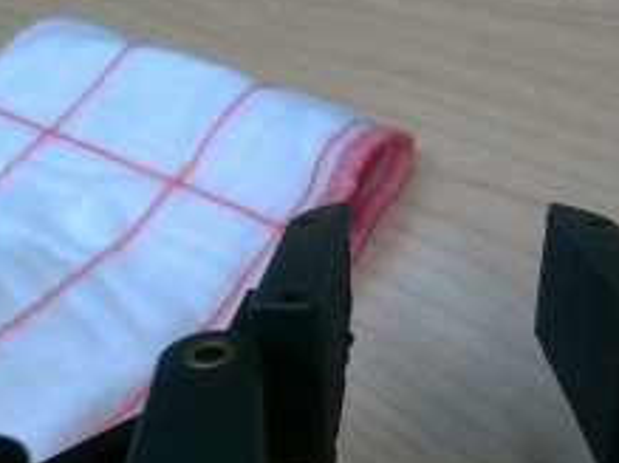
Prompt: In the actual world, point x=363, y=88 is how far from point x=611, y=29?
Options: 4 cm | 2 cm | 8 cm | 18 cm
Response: 8 cm

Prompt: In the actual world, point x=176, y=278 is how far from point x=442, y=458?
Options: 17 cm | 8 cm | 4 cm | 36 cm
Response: 8 cm

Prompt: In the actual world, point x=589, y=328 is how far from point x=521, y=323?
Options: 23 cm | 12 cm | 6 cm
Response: 6 cm

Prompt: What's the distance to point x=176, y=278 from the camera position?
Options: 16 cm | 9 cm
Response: 16 cm

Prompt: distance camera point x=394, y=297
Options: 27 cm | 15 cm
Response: 15 cm

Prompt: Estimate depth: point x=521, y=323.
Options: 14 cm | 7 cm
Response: 14 cm

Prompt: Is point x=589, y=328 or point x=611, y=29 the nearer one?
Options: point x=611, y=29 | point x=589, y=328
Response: point x=589, y=328

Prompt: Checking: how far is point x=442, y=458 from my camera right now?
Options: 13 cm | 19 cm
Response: 13 cm

